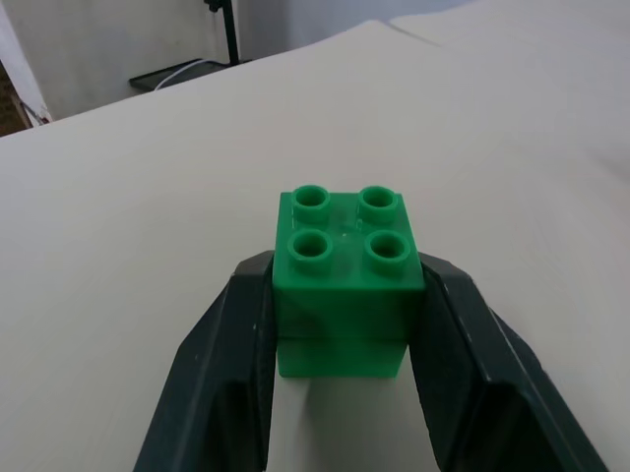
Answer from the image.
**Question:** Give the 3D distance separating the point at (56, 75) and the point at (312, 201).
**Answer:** Approximately 94.8 cm.

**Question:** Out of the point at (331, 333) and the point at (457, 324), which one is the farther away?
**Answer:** The point at (331, 333).

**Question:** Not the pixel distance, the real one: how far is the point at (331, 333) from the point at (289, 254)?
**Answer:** Approximately 2.3 cm.

